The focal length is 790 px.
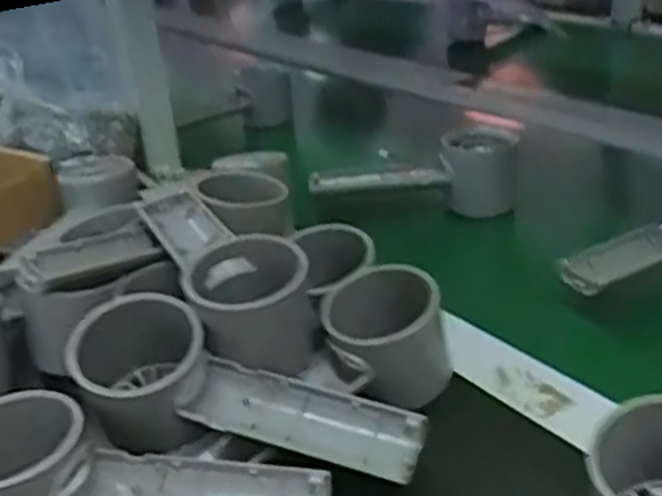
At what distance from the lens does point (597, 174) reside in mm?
1000

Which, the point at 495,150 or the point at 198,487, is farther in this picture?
the point at 495,150

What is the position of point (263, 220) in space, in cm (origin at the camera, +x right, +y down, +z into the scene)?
(-4.1, -1.7, 47.9)

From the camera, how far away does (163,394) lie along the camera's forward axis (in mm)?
334

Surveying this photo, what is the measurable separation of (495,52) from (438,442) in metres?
0.79

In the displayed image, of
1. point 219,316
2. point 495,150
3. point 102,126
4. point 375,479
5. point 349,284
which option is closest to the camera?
point 375,479

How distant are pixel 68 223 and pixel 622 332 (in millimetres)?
372

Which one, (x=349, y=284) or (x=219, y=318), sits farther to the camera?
(x=349, y=284)

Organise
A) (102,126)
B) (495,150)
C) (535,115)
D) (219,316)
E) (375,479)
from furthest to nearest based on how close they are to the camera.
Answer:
(535,115) → (102,126) → (495,150) → (219,316) → (375,479)

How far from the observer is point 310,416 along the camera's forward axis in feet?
1.16

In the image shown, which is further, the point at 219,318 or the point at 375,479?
the point at 219,318

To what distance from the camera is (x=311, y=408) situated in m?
0.35

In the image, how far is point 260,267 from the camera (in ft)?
1.32

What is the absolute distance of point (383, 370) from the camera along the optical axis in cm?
36.7

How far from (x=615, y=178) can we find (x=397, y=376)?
757 millimetres

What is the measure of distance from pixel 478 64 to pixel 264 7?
44.7 centimetres

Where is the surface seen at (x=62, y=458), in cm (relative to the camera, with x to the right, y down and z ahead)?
(-10.8, 8.5, 32.4)

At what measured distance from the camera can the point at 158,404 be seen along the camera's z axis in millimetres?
338

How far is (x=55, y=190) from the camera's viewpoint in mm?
550

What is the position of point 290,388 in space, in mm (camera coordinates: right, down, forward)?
(-18, 64, 361)

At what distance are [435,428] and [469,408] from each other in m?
0.03

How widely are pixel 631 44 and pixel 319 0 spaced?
1.736 feet

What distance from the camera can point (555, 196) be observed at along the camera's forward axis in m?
0.95
